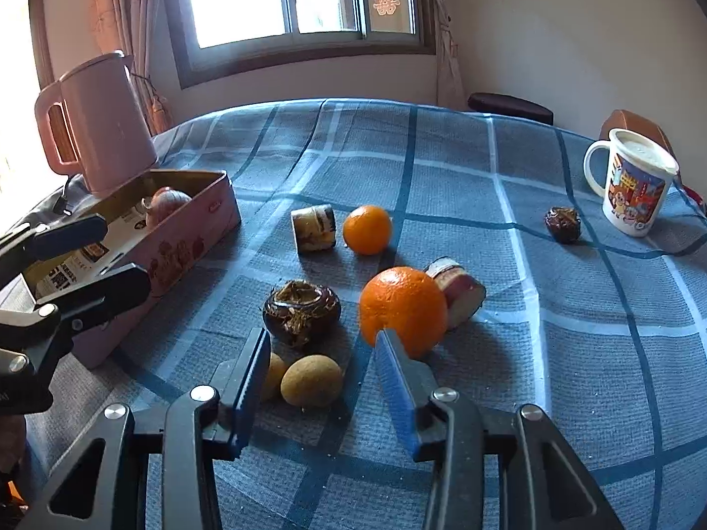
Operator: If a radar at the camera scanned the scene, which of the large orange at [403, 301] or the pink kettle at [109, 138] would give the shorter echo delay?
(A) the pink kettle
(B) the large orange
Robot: B
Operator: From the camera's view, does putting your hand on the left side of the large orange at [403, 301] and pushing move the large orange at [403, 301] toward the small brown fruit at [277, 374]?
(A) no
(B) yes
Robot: A
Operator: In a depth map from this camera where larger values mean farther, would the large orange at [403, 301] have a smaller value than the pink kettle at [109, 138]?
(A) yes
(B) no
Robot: A
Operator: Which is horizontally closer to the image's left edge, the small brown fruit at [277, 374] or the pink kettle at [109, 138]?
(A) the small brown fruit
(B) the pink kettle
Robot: B
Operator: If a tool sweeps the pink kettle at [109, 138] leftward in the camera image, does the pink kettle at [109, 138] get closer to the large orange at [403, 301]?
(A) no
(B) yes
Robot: A
